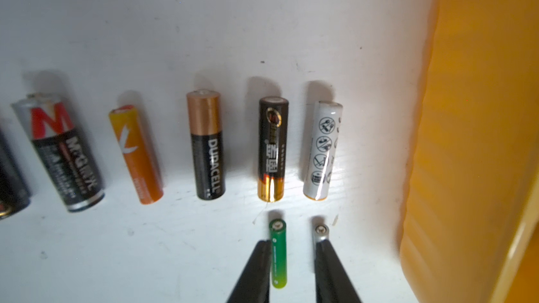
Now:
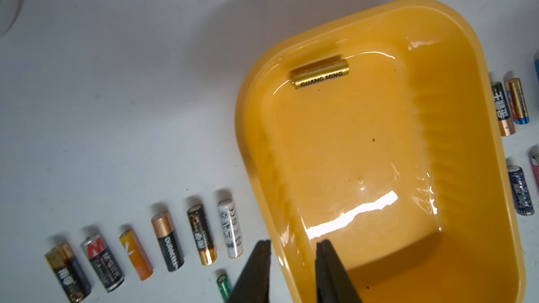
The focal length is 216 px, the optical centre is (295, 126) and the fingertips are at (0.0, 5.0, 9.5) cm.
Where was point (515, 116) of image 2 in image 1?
out of view
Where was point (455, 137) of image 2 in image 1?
out of view
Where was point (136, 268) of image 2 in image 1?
[135, 180]
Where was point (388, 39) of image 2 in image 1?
out of view
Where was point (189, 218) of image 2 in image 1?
[261, 114]
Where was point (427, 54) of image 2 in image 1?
out of view
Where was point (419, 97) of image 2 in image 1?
out of view
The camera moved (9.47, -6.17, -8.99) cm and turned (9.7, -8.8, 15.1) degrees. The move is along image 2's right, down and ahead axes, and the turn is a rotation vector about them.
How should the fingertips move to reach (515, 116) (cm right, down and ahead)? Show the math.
Match in image 1: out of view, so can't triangulate
Depth by eye ≈ 21.3 cm
Right of the camera = (x − centre x) × depth / focal length = (515 − 295) × 21.3 / 216 = 21.7 cm
Down from the camera = (y − centre y) × depth / focal length = (116 − 126) × 21.3 / 216 = -1.0 cm
Offset = (right, down, depth) − fingertips = (21.7, -1.0, 21.3) − (0.0, 5.0, 9.5) = (21.7, -6.0, 11.8) cm
Between the fingers? no
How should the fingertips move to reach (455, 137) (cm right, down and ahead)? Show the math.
Match in image 1: out of view, so can't triangulate
Depth by eye ≈ 17.7 cm
Right of the camera = (x − centre x) × depth / focal length = (455 − 295) × 17.7 / 216 = 13.1 cm
Down from the camera = (y − centre y) × depth / focal length = (137 − 126) × 17.7 / 216 = 0.9 cm
Offset = (right, down, depth) − fingertips = (13.1, 0.9, 17.7) − (0.0, 5.0, 9.5) = (13.1, -4.1, 8.2) cm
Between the fingers? no
